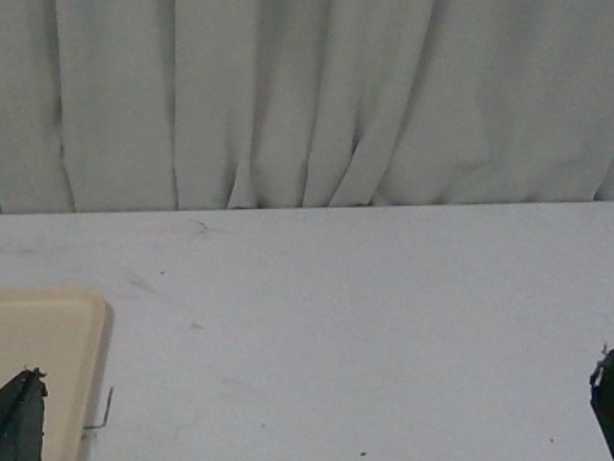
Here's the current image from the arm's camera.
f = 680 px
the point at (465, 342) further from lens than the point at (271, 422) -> yes
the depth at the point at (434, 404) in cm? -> That's 46.7 cm.
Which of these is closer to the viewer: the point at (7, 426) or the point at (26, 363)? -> Closer: the point at (7, 426)
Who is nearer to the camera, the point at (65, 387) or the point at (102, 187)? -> Pretty sure it's the point at (65, 387).
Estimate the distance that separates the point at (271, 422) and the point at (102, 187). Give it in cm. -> 30.5 cm or so.
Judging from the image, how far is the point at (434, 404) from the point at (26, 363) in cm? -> They're about 28.6 cm apart.
